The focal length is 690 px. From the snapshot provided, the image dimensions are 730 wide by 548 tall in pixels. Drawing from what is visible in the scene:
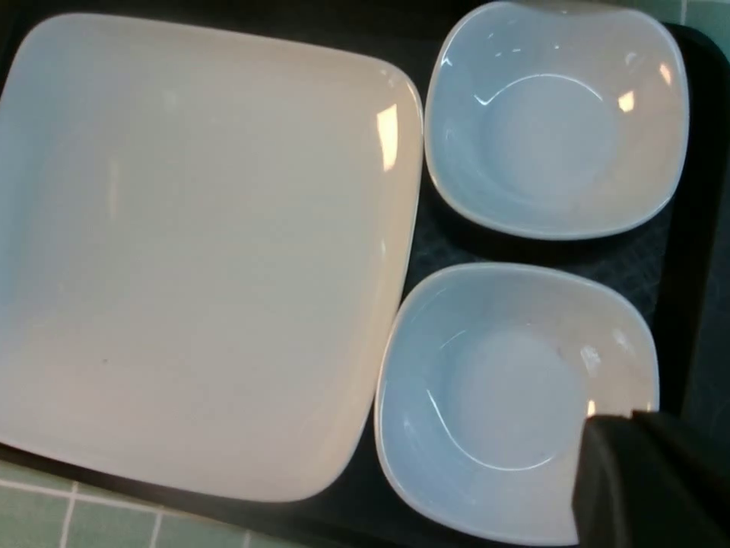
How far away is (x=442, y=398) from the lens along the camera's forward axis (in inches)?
13.49

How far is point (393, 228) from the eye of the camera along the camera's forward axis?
0.367 m

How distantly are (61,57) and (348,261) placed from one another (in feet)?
0.657

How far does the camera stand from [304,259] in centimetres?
36.8

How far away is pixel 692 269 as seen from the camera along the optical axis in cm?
33.3

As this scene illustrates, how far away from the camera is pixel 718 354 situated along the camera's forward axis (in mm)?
317

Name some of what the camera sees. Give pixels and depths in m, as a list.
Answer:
- plate (171, 243): 0.377 m

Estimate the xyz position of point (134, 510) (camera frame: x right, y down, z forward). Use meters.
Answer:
(-0.119, 0.122, 0.357)

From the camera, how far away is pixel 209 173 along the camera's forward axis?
1.256 ft

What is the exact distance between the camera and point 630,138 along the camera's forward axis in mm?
363

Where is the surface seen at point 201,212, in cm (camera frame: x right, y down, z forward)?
(-8.9, -3.3, 37.9)

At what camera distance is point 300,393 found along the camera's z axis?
0.351m

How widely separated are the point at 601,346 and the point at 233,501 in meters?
0.198

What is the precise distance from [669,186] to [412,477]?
18.3cm

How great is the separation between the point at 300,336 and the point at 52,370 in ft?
0.434
